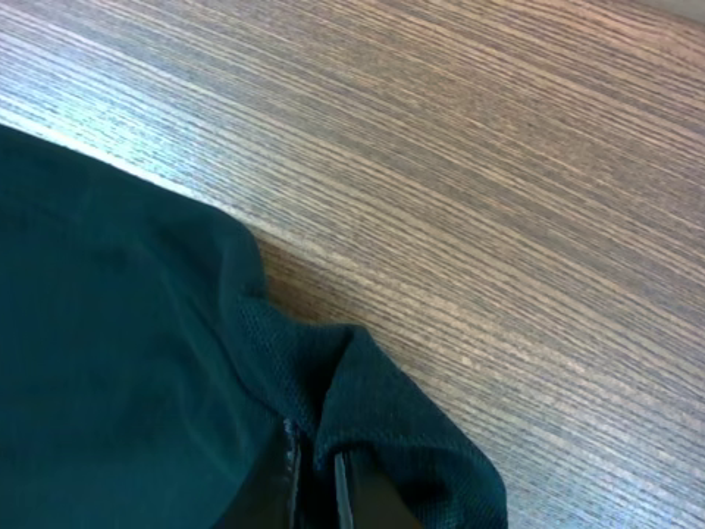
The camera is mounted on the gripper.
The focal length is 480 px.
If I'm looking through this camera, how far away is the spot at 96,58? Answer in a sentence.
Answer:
The depth of the spot at 96,58 is 7.8 inches.
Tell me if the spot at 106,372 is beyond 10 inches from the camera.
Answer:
No
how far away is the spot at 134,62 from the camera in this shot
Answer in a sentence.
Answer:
The spot at 134,62 lies at roughly 7.7 inches from the camera.
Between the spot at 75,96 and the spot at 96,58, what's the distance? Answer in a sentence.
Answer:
From the spot at 75,96 to the spot at 96,58 it is 0.7 inches.
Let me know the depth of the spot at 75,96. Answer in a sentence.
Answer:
From the viewpoint of this photo, the spot at 75,96 is 7.7 inches away.
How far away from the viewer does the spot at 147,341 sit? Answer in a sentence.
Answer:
The camera is separated from the spot at 147,341 by 6.9 inches.
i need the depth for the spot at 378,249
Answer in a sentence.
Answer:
From the viewpoint of this photo, the spot at 378,249 is 7.2 inches away.
